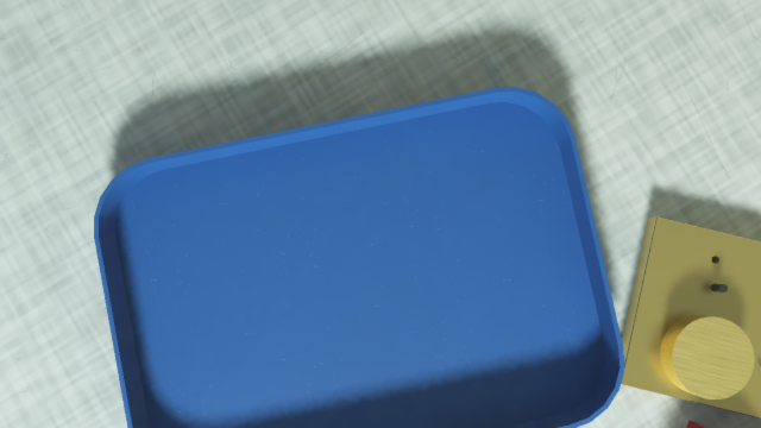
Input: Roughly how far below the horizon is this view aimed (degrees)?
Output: 86
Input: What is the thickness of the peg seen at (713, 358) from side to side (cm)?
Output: 4.8
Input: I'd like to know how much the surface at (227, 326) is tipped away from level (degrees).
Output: 0
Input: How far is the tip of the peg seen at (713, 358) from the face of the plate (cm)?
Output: 1.9
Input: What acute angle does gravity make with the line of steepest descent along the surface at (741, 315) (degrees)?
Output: 90
